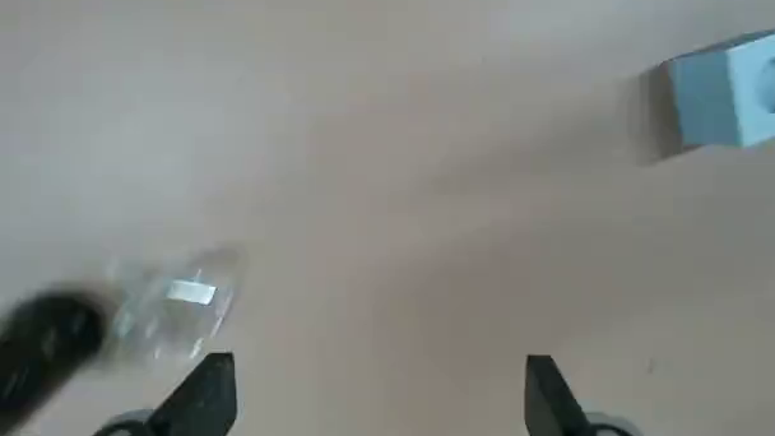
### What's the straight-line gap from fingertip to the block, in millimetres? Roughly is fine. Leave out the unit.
438

